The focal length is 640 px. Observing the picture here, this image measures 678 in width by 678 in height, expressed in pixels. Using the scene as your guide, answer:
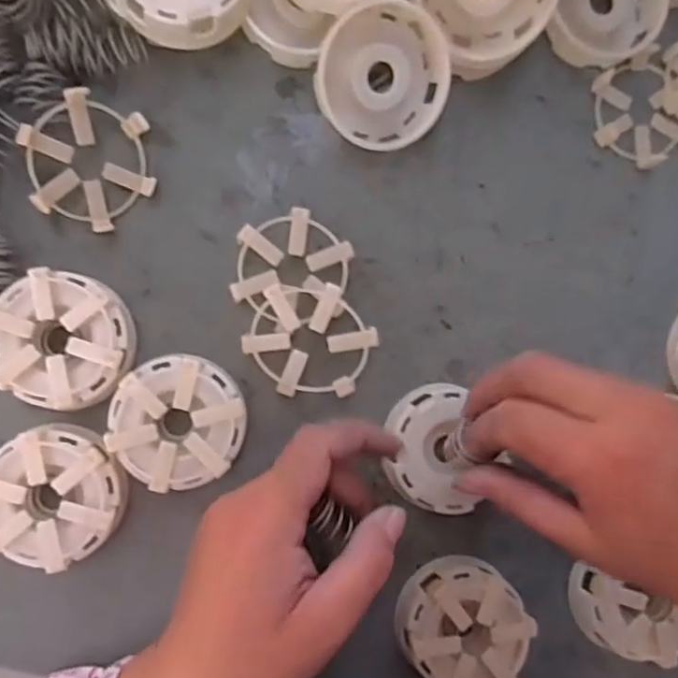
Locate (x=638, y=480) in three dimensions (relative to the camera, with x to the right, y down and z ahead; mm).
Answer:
(110, 53, 237)

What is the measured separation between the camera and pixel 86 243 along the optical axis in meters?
0.324

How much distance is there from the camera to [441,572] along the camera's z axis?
33.0cm

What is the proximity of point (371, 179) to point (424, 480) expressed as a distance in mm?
164

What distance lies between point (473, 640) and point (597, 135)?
28.4 centimetres

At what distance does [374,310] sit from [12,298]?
18.2cm

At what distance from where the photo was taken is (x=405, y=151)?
35.6 centimetres

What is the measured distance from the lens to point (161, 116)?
337 mm

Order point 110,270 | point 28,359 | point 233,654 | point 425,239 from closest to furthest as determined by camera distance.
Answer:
point 233,654
point 28,359
point 110,270
point 425,239

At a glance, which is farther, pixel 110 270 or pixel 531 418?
pixel 110 270

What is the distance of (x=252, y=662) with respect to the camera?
0.247 m

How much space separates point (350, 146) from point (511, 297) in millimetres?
122

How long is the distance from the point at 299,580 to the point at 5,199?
0.763ft

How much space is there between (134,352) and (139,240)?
57mm

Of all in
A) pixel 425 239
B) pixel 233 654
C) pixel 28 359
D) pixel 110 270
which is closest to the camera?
pixel 233 654

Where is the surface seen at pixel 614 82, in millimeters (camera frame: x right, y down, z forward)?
(159, -147, 382)

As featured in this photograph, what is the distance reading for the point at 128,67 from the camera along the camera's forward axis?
1.087ft

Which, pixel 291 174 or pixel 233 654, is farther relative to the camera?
pixel 291 174

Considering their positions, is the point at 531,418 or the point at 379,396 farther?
the point at 379,396

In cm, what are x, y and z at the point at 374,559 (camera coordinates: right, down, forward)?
(1.5, 9.5, 27.0)

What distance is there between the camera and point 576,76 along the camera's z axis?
14.88 inches

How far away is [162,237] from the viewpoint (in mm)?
331

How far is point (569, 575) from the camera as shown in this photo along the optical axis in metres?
0.357
